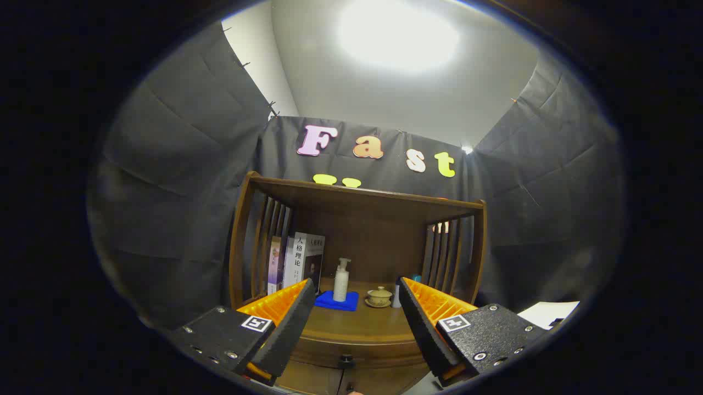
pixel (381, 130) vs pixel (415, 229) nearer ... pixel (415, 229)
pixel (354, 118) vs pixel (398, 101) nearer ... pixel (398, 101)
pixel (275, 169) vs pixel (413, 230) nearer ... pixel (413, 230)
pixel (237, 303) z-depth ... 0.270 m
